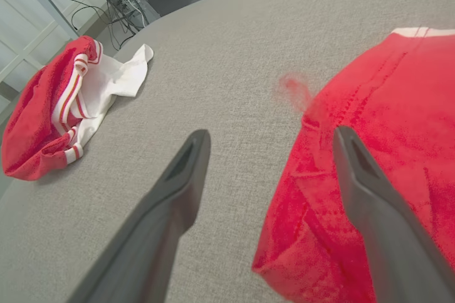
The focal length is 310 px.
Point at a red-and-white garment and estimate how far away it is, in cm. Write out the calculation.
Location: (69, 93)
Opposite edges: (6, 174), (109, 56)
Size in the image = √((109 − 6)² + (174 − 56)²) = 157 px
True size ≈ 16.9 cm
Depth = focal length × true size / size in the image = 310 × 16.9 / 157 = 33.4 cm
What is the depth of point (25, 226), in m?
0.32
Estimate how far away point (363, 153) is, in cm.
9.2
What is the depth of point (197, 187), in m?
0.09
